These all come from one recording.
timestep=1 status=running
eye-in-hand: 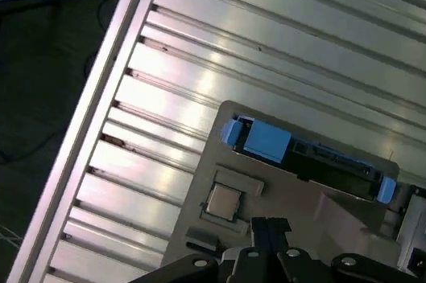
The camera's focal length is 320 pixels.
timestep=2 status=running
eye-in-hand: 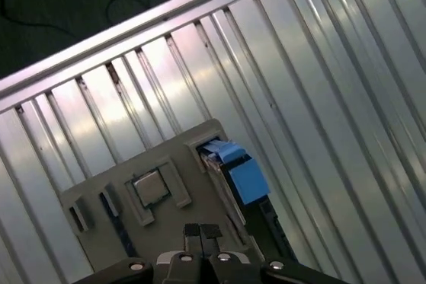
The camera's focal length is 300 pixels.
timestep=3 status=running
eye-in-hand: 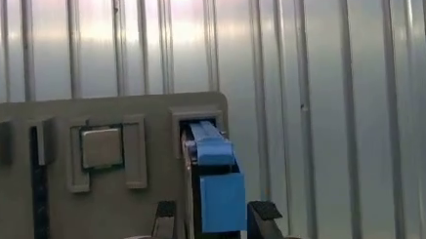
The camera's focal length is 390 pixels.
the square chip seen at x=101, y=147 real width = 1.3 inches
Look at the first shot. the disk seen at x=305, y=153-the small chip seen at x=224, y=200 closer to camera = The disk
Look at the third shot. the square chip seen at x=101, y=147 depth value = 12.5 inches
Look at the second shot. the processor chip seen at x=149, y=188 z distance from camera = 13.6 inches
